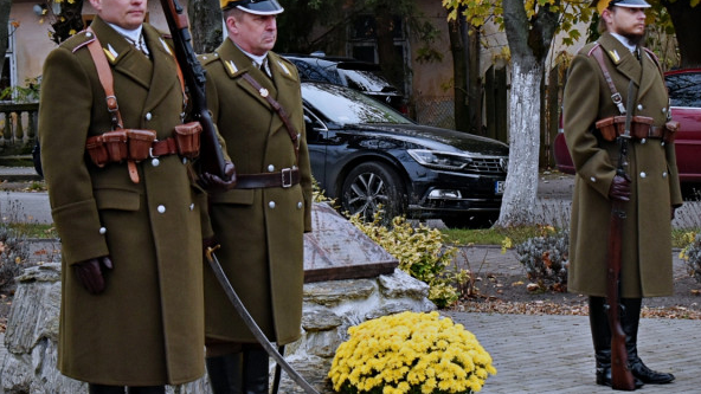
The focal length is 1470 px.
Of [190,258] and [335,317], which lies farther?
[335,317]

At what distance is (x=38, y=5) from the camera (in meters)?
29.8

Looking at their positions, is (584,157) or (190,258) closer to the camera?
(190,258)

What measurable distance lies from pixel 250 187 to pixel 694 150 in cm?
1297

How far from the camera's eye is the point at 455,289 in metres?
11.0

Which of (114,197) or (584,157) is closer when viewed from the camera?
(114,197)

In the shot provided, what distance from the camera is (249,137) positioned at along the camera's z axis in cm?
639

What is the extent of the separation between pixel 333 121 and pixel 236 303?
10.4 meters

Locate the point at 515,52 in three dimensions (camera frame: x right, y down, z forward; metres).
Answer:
(1.82, -1.59, 16.10)

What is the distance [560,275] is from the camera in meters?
11.6

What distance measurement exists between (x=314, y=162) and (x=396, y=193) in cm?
125

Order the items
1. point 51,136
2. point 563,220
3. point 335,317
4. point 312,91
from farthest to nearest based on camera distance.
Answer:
1. point 312,91
2. point 563,220
3. point 335,317
4. point 51,136

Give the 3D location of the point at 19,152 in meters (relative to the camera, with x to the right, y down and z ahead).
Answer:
(-6.99, -0.96, 31.64)

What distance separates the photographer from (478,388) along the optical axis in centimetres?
689

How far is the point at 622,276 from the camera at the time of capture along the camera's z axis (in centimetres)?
765

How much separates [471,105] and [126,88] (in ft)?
80.4

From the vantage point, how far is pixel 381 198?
50.7 ft

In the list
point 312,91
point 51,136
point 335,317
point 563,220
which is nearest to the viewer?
point 51,136

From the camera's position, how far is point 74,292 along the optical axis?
5.53m

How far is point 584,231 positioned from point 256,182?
222 centimetres

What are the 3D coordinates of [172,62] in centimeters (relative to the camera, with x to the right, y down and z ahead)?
(-69, -52, 572)

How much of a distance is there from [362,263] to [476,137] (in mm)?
9627

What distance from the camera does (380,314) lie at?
773 cm
